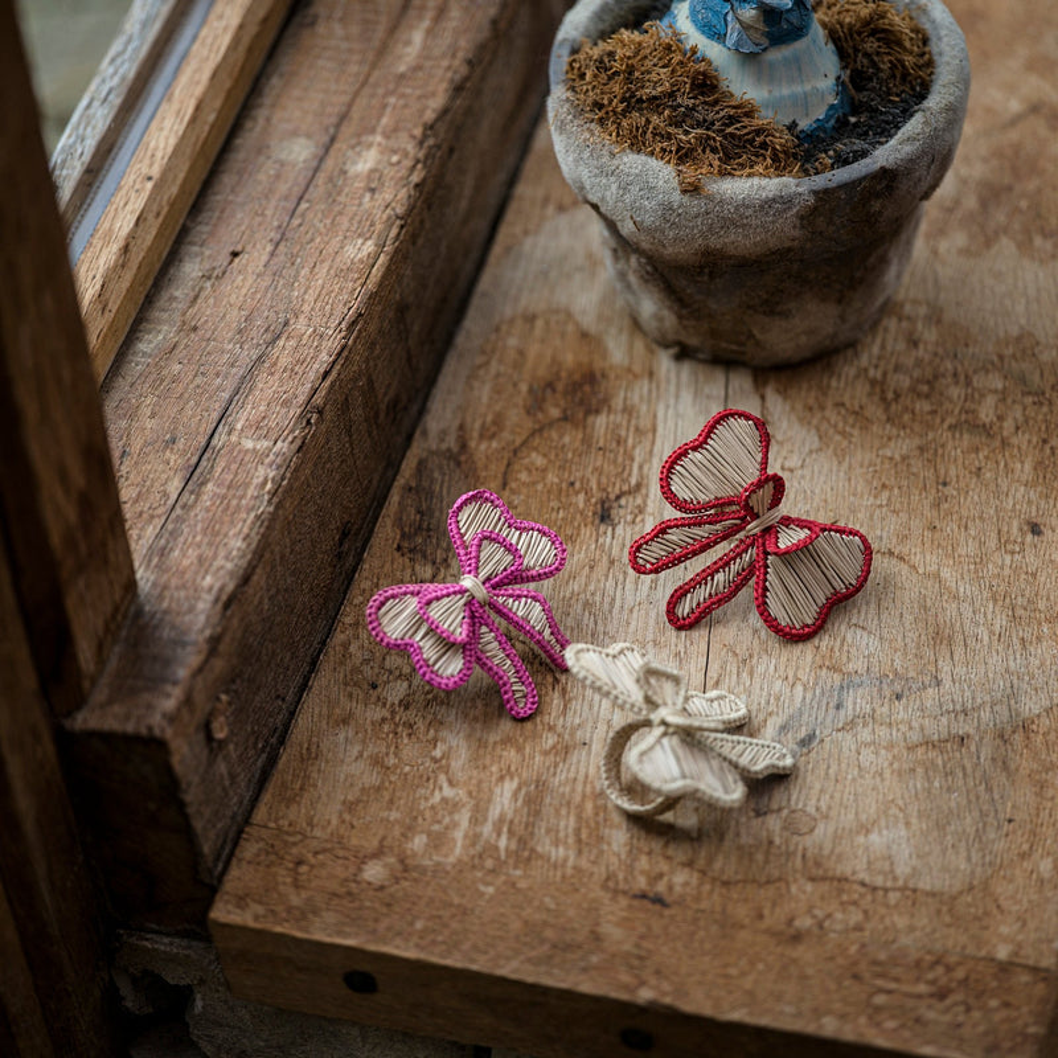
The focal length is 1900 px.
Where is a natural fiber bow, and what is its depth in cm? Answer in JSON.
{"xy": [747, 536], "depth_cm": 55.0}
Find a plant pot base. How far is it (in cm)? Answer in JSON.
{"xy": [762, 300], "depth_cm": 58.4}
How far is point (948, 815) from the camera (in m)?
0.51
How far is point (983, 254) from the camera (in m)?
0.65
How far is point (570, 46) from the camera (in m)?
0.59
